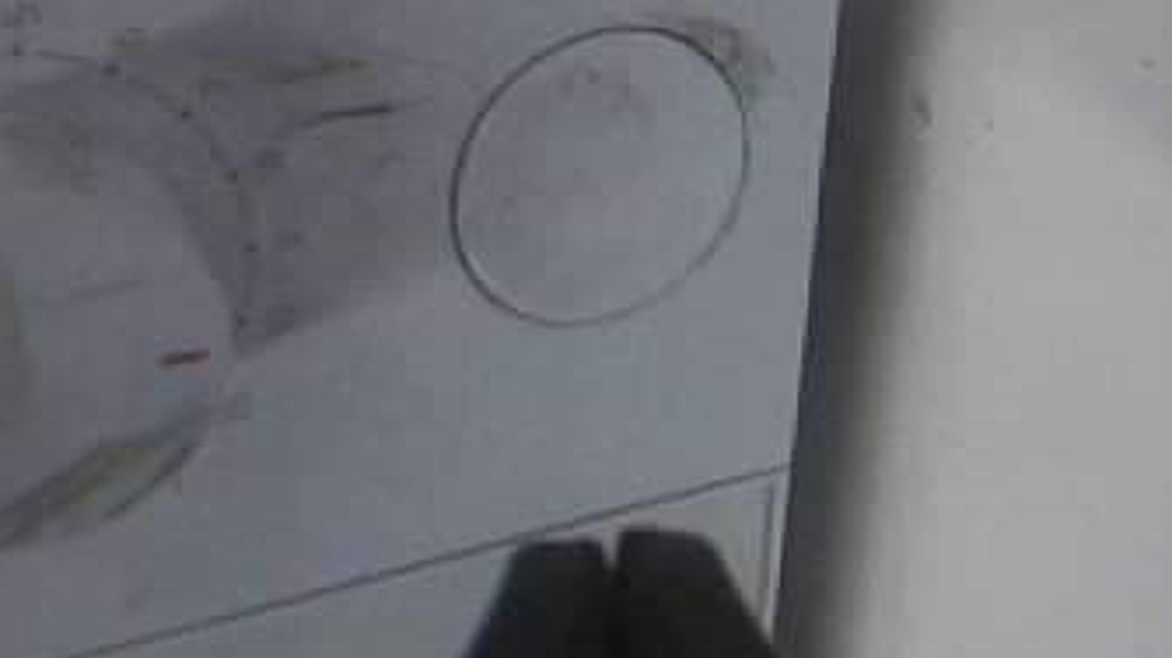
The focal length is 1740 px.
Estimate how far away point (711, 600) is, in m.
0.105
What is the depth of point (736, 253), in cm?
20.1
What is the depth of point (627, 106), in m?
0.186
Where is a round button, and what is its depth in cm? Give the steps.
Pixel: (596, 183)
Edge pixels: (486, 290), (711, 65)
Apparent size = sqrt((711 - 486)^2 + (290 - 65)^2) = 318 px
True size: about 3.4 cm
Distance from the camera = focal length * true size / apparent size = 1740 * 3.4 / 318 = 18.6 cm
